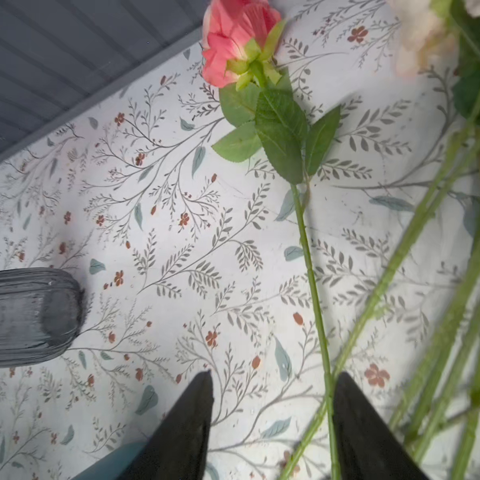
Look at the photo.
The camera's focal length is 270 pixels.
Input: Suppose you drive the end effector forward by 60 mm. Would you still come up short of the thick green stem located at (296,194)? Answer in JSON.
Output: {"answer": true}
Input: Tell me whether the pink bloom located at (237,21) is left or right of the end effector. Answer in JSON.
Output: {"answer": "left"}
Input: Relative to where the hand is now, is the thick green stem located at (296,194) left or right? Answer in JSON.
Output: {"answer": "right"}
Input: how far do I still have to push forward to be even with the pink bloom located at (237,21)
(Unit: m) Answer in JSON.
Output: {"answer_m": 0.204}
